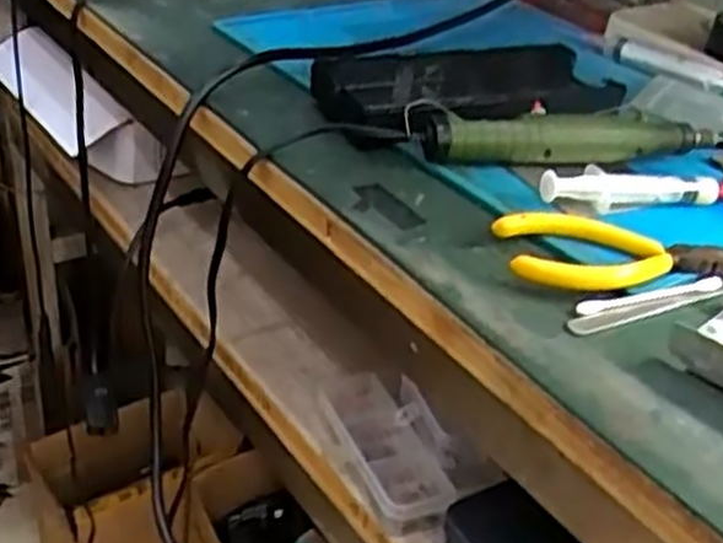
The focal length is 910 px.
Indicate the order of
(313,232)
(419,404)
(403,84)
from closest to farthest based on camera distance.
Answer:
1. (313,232)
2. (419,404)
3. (403,84)

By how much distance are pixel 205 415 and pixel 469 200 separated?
0.718 meters

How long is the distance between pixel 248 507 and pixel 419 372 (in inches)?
26.11

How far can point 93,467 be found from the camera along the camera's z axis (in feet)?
3.581

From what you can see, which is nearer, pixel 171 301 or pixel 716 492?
pixel 716 492

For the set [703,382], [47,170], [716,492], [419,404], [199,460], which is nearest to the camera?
[716,492]

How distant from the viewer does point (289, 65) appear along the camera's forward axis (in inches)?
21.00

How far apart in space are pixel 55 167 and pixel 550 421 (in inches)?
21.44

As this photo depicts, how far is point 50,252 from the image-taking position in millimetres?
942

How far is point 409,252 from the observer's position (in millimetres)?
389

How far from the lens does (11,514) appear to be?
1199mm

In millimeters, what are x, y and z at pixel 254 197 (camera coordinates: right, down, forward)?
(-54, -37, 458)

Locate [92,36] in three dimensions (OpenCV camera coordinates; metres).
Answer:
(-0.179, -0.157, 0.602)

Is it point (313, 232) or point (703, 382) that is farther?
point (313, 232)

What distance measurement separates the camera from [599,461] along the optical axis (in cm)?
31.3

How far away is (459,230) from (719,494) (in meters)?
0.167

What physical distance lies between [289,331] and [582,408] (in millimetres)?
284

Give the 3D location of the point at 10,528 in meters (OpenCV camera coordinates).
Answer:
(-0.450, 0.330, 1.153)

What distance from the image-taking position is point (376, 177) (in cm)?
44.4

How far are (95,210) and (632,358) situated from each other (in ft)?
1.540

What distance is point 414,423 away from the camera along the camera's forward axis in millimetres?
474

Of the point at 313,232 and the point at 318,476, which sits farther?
the point at 318,476

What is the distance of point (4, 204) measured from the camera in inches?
49.77
